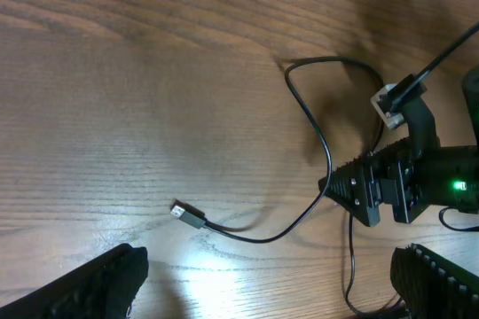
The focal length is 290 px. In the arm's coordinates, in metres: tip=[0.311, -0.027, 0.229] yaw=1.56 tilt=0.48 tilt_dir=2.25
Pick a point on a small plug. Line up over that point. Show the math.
Small plug: pixel (185, 213)
Going straight down, the gripper lands at: (188, 157)
Gap right in the image ~ -0.005 m
Gap up in the image ~ -0.061 m
Image right, in the arm's axes = (cos(yaw), sin(yaw)) = (cos(1.56), sin(1.56)) = (0.011, 1.000)
Image up, in the arm's axes = (-sin(yaw), cos(yaw)) = (-1.000, 0.011)
Move = gap right * image right + gap up * image up = -0.005 * (0.011, 1.000) + (-0.061) * (-1.000, 0.011) = (0.061, -0.006) m
Target = tip + move = (0.311, -0.027) + (0.061, -0.006) = (0.372, -0.033) m
Length of the move = sqrt(0.061**2 + (-0.006)**2) = 0.061 m
Lined up to begin with (within 0.02 m)? 0.061 >= 0.02, so no
